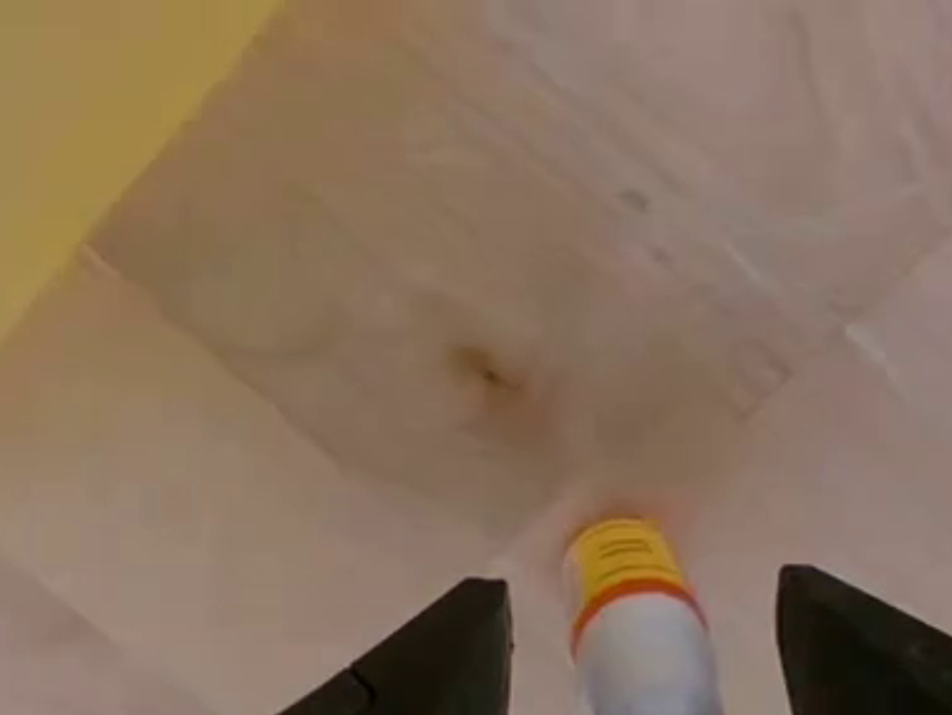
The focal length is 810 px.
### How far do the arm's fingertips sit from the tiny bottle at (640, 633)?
0.3 in

